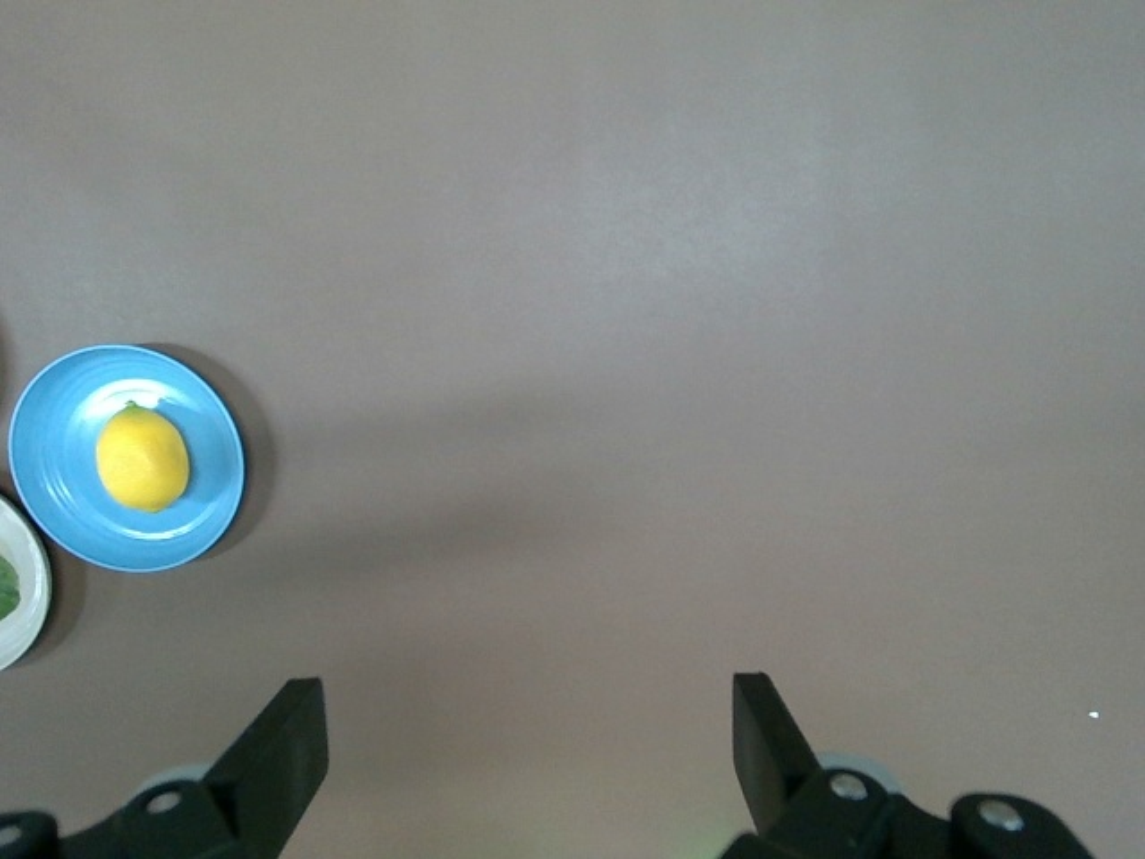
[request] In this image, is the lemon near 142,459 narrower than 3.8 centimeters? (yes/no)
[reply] no
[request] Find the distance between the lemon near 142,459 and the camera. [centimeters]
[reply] 53.8 centimeters
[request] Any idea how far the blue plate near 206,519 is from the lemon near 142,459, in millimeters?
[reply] 82 millimeters
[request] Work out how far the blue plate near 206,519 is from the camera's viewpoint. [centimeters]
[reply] 59.7 centimeters
